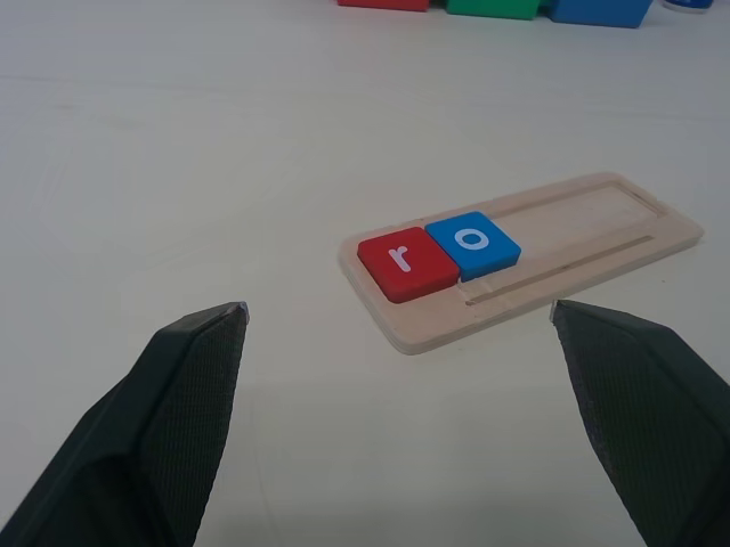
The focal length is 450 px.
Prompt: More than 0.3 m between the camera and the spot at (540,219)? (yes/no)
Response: no

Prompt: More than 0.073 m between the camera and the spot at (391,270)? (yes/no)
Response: yes

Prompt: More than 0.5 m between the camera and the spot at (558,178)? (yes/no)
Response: no

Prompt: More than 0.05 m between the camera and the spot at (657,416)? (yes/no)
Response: yes

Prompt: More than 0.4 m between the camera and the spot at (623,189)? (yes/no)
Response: no

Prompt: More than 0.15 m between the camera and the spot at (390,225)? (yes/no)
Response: yes

